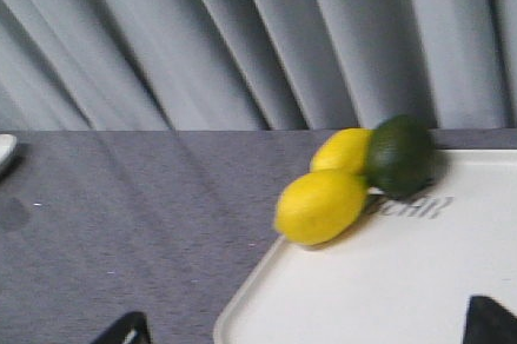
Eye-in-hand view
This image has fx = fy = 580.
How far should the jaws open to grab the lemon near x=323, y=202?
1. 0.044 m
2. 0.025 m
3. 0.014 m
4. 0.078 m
4
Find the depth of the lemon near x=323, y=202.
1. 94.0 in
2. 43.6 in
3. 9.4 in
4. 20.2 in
4
